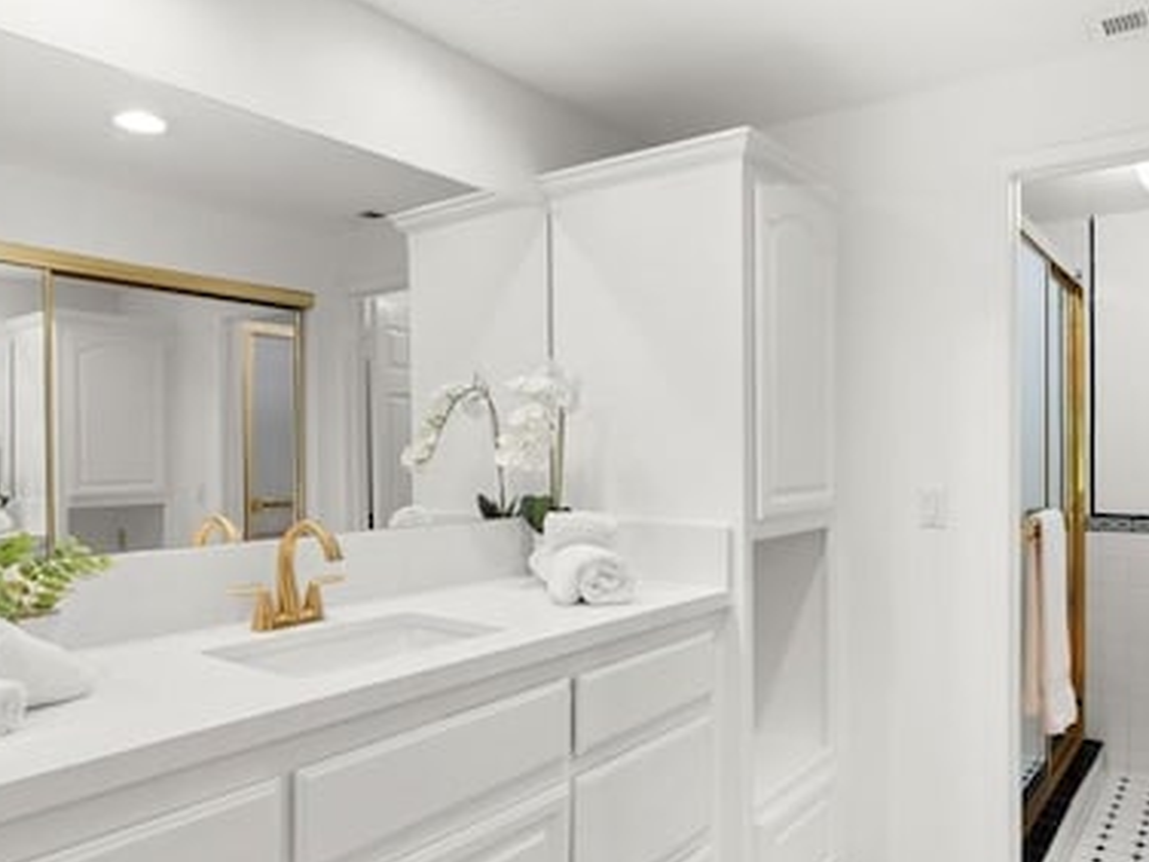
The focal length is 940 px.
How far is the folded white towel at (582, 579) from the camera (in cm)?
199.9
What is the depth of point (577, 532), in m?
2.199
